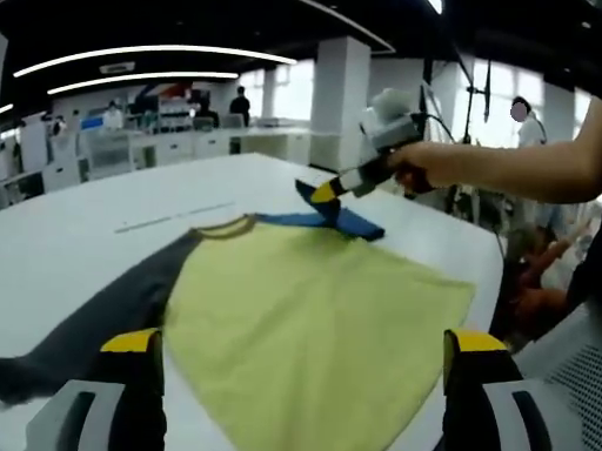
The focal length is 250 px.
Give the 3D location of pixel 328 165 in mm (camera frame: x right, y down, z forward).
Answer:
(492, -1081, 4350)

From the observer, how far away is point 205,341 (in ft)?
0.709

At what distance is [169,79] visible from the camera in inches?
188.60

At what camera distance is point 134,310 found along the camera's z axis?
0.764 feet

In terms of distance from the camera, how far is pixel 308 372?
19.7cm

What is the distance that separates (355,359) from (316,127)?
4735mm

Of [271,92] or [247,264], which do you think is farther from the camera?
[271,92]

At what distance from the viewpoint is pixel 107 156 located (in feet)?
5.390

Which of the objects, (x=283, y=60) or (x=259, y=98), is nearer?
(x=283, y=60)

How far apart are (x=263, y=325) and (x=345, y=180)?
0.211 metres

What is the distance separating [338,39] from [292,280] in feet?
15.621

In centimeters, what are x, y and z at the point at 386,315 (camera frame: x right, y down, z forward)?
(10.1, 10.7, 27.1)

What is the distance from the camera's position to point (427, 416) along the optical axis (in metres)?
0.147

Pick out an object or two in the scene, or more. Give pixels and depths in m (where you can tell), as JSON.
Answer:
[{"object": "white table", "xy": [45, 240]}, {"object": "blue sleeve", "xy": [333, 221], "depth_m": 0.445}]

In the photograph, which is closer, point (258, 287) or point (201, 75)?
point (258, 287)

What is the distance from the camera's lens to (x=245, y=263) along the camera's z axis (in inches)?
13.84

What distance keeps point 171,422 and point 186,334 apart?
101 mm

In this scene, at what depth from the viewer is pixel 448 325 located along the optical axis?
0.249m
